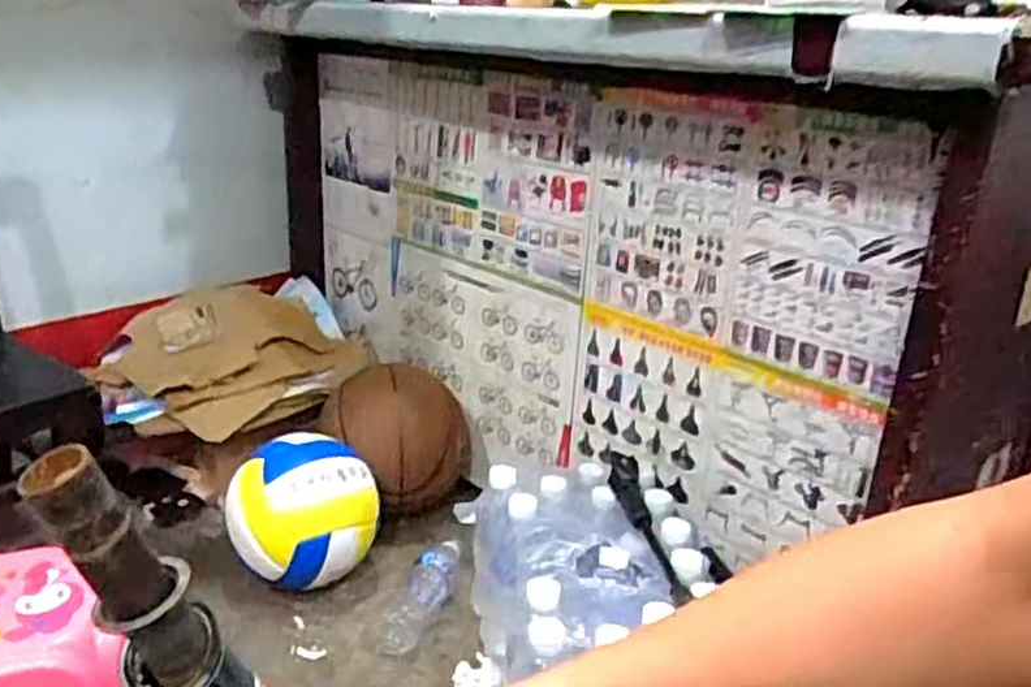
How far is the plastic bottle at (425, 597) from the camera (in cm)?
118.1
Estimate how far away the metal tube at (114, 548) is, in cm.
35.1
